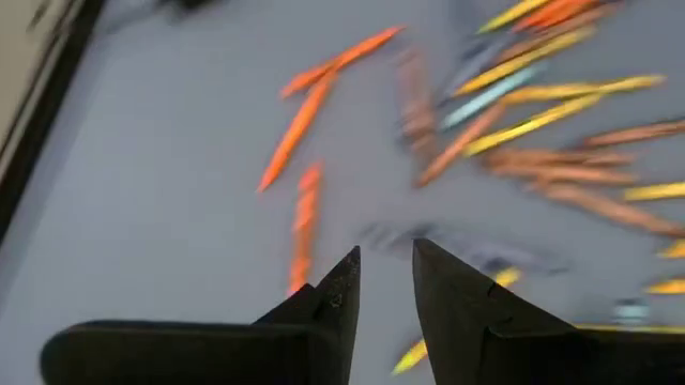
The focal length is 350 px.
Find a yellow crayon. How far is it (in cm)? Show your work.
Position in the image: (576, 105)
Opposite edges: (465, 151), (602, 94)
Size in the image = √((602 − 465)² + (151 − 94)²) = 148 px
True size ≈ 10.3 cm
Depth = focal length × true size / size in the image = 350 × 10.3 / 148 = 24.4 cm
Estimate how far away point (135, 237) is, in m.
0.26
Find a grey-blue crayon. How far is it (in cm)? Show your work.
Position in the image: (515, 80)
Opposite edges: (441, 125), (545, 62)
Size in the image = √((545 − 441)² + (125 − 62)²) = 122 px
True size ≈ 8.9 cm
Depth = focal length × true size / size in the image = 350 × 8.9 / 122 = 25.5 cm
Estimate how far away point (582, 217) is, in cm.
21.9
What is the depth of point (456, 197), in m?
0.23
